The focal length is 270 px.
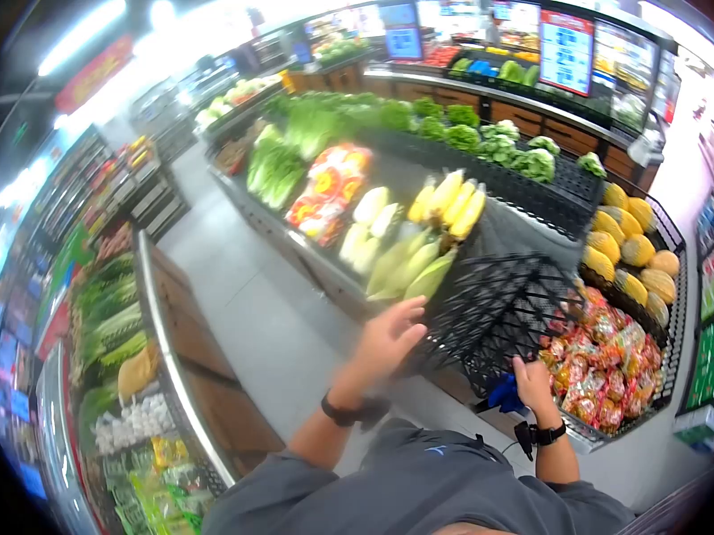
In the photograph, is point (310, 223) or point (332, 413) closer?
point (332, 413)

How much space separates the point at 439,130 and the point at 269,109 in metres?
1.567

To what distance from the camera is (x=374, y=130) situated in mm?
1273

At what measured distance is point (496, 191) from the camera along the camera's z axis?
0.896 meters

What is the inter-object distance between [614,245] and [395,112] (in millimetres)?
1256

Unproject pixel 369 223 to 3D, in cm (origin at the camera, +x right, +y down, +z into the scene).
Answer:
(5.1, -17.7, 108.9)

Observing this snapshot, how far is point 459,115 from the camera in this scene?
126.8 centimetres

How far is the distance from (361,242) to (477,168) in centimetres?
54.6

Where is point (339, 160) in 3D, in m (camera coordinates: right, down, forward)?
(-0.086, -0.485, 1.181)

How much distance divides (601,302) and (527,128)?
2089mm

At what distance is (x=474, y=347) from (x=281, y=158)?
1221 mm

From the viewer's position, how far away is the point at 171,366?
113.4cm

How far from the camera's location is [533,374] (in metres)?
0.406

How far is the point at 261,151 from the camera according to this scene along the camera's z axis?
1439 millimetres

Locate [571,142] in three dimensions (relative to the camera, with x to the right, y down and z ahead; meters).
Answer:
(1.837, -1.067, 1.627)

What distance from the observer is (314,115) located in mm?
1263

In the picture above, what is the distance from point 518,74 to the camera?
5.502ft

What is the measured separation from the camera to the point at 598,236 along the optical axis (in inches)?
31.59

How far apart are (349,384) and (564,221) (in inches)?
34.93
